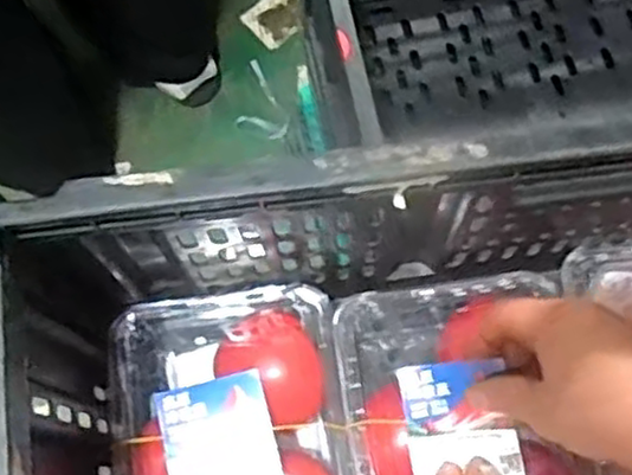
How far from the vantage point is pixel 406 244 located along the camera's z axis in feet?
1.64

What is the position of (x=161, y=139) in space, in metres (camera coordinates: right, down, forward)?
(-0.226, -0.143, 1.262)

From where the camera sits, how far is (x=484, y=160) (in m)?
0.36

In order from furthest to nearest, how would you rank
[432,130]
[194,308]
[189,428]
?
[432,130] → [194,308] → [189,428]

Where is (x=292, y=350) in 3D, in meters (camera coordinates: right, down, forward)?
(-0.013, 0.065, 0.493)

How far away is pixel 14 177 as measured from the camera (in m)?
1.11

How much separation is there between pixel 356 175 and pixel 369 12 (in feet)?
1.91

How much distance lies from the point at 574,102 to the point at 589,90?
2.1 centimetres

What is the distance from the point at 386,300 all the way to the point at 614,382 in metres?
0.16

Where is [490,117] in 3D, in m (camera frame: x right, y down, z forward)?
(0.178, -0.121, 0.875)

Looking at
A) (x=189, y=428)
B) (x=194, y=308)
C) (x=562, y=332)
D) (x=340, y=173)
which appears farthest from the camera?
(x=194, y=308)

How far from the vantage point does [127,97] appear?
1.29m

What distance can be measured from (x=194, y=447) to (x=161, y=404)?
3.1 cm

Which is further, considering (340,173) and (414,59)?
(414,59)

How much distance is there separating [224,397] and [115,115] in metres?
0.89

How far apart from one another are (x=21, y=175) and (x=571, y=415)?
869 mm

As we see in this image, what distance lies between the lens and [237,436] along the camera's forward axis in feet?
1.52

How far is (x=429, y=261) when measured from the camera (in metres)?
0.53

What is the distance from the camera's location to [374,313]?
0.51m

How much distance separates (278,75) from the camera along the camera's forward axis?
127.3cm

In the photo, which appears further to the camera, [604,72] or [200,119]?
[200,119]

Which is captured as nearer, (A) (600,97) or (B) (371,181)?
(B) (371,181)

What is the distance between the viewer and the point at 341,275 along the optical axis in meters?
0.51
